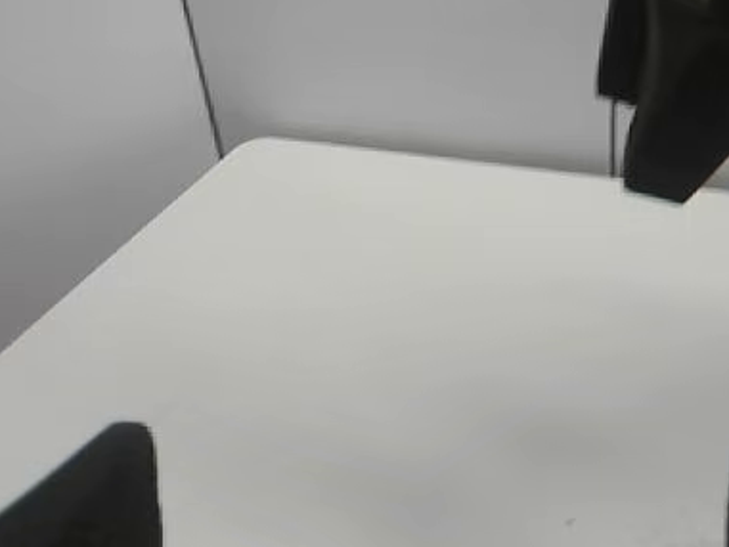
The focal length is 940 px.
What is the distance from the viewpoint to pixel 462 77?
0.774 metres

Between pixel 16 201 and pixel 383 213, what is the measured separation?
11.22 inches

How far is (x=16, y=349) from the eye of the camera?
66.7 centimetres

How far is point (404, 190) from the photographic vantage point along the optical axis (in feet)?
2.575

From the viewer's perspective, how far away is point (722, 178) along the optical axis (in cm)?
72.5

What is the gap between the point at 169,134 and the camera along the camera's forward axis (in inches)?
34.19

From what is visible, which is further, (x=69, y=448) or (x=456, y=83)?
(x=456, y=83)

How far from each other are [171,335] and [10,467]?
0.133 m

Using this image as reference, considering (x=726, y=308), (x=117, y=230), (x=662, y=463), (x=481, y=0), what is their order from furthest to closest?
1. (x=117, y=230)
2. (x=481, y=0)
3. (x=726, y=308)
4. (x=662, y=463)

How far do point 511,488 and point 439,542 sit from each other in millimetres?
51

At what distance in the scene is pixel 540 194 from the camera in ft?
2.482

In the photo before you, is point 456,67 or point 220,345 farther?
point 456,67

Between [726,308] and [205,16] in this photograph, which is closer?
[726,308]

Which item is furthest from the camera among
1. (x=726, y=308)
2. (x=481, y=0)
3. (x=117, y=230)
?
(x=117, y=230)

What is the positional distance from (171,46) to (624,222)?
427mm

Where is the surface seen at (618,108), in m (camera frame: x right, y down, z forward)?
(0.200, -0.130, 0.724)

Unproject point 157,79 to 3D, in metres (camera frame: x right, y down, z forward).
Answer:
(-0.182, -0.172, 0.837)

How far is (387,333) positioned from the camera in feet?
2.087

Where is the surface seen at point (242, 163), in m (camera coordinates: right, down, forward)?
(-0.111, -0.101, 0.861)

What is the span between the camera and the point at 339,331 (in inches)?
25.36

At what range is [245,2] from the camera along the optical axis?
824 millimetres

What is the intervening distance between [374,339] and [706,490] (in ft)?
0.761

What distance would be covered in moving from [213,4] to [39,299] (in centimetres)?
29.5
